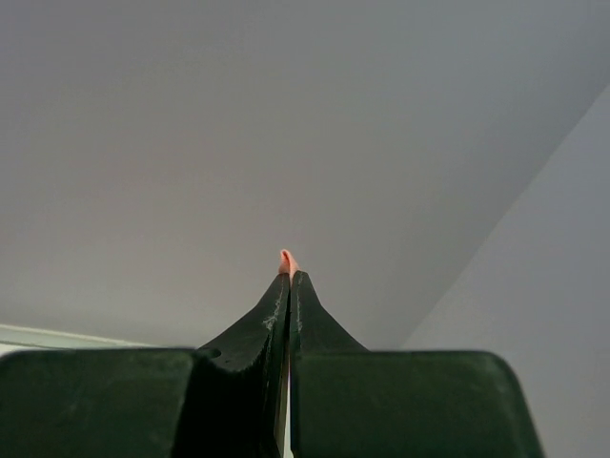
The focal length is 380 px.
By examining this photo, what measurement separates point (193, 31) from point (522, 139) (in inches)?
17.28

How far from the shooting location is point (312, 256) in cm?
62.4

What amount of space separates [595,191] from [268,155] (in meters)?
0.418

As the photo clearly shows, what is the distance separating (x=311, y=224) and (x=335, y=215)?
4.0 cm

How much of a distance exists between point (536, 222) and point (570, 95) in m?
0.175

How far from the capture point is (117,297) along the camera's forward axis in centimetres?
66.8

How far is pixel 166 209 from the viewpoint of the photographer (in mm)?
557

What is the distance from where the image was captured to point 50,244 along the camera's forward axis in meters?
0.589

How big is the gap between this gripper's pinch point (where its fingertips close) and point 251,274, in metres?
0.507

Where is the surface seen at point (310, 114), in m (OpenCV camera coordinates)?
(0.004, -0.148, 0.477)

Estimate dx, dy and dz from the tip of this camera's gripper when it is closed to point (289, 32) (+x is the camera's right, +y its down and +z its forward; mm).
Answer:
(-14, -241, 269)

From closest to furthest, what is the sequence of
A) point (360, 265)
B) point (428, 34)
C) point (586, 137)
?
point (428, 34) < point (586, 137) < point (360, 265)

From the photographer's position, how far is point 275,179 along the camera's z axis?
21.01 inches

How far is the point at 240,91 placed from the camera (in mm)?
455

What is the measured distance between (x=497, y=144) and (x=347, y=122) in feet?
0.684

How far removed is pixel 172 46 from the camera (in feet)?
1.386

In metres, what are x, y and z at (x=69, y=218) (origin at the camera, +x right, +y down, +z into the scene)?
(-0.357, -0.021, 0.560)

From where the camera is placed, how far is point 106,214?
0.559 m

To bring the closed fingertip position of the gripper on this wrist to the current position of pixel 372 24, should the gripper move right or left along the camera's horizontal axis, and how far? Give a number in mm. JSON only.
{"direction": "right", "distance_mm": 78}

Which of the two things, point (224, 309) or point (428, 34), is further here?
point (224, 309)

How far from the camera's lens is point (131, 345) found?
2.427 ft

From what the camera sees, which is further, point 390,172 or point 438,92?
point 390,172

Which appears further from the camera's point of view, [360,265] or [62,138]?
[360,265]

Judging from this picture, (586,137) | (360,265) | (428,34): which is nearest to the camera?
(428,34)

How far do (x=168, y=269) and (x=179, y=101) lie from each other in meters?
0.291

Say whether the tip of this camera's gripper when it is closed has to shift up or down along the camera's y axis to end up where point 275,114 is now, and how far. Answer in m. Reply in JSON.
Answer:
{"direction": "up", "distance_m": 0.167}

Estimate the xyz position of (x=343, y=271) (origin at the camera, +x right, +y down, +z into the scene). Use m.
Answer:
(0.063, 0.068, 0.649)
